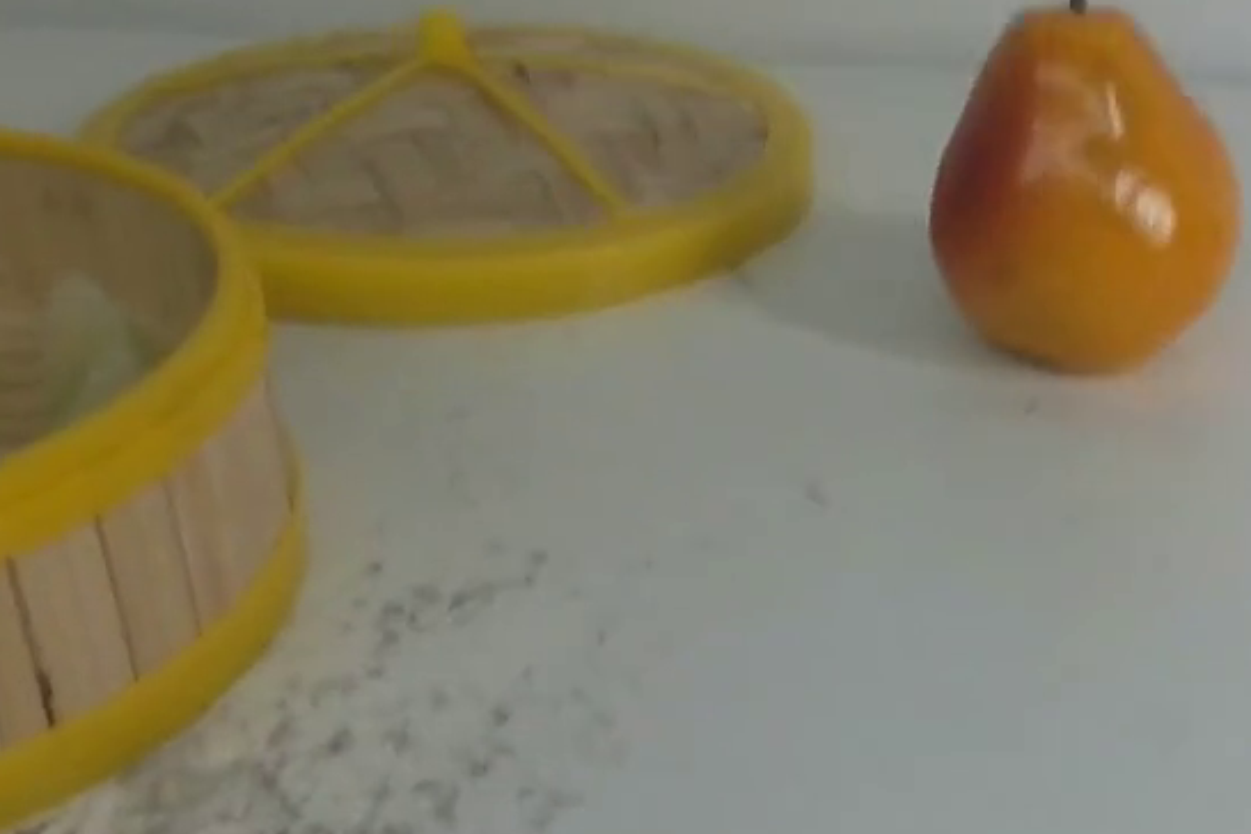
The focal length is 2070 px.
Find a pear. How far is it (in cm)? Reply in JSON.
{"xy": [1082, 184], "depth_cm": 48.4}
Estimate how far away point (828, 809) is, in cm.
38.1
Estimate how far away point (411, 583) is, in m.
0.45
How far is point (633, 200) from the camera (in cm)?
58.4
